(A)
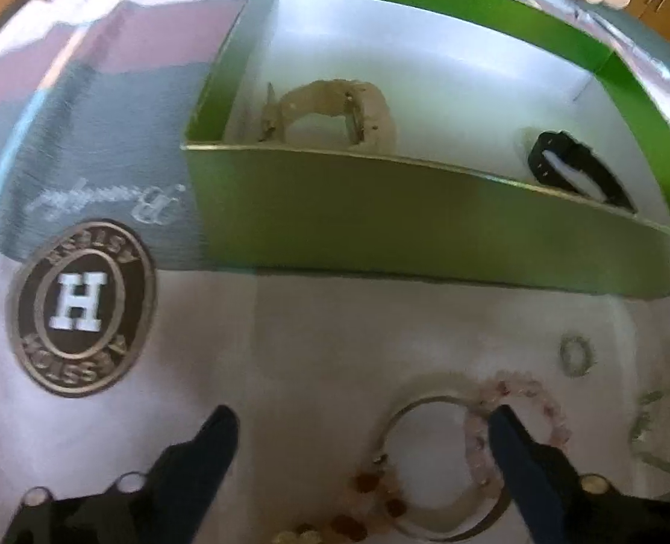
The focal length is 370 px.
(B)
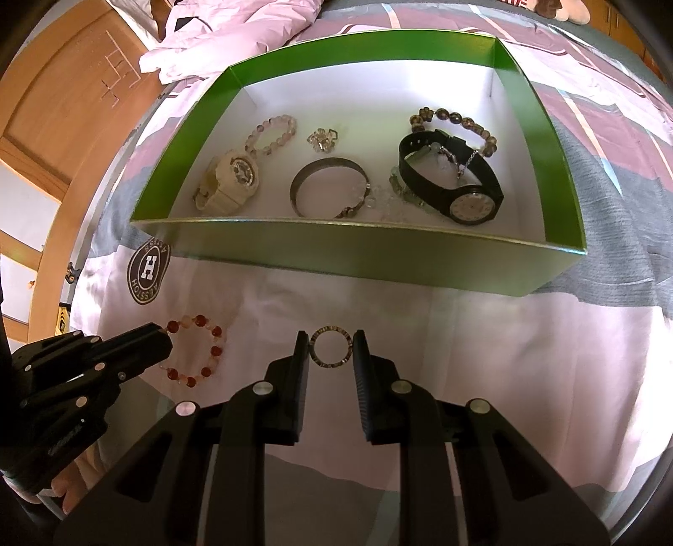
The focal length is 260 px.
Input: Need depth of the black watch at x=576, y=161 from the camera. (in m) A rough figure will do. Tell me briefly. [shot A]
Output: That's 0.21 meters.
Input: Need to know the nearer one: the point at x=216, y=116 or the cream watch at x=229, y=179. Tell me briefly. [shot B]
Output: Pretty sure it's the cream watch at x=229, y=179.
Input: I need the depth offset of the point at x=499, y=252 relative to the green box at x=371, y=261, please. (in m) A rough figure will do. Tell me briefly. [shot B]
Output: Roughly -0.04 meters.
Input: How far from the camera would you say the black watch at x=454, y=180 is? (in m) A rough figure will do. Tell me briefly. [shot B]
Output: 0.16 meters, roughly.
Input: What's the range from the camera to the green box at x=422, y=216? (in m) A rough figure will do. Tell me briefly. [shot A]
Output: Maybe 0.12 meters.
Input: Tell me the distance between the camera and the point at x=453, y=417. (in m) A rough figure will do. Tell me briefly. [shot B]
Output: Roughly 0.07 meters.
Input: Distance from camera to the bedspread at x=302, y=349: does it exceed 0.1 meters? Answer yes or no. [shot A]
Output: yes
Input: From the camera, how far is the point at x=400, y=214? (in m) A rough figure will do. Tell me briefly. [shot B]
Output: Somewhere near 0.17 meters.
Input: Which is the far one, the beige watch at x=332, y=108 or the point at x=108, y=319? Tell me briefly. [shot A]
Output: The beige watch at x=332, y=108, I'd say.
